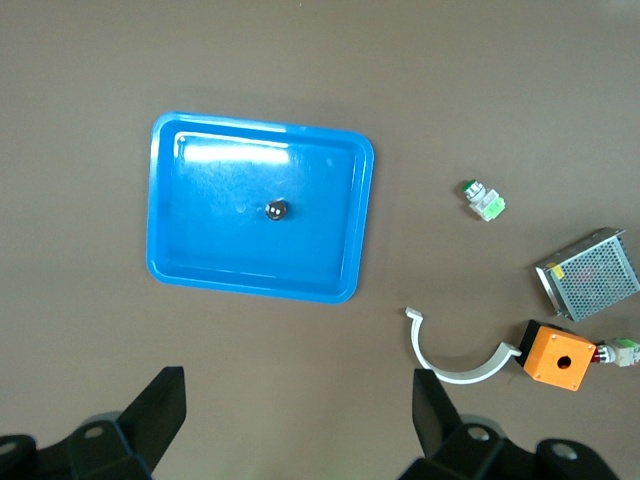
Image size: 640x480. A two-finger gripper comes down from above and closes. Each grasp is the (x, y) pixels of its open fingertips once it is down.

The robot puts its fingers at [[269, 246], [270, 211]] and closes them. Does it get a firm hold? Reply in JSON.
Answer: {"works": false, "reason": "finger_hits_object"}

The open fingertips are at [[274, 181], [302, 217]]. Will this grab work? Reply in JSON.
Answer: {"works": false, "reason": "slips"}

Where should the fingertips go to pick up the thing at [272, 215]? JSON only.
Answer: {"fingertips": [[270, 195], [286, 222]]}

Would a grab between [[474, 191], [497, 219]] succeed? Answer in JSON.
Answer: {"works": false, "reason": "finger_hits_object"}

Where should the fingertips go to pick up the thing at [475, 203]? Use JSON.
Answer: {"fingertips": [[464, 212], [492, 184]]}

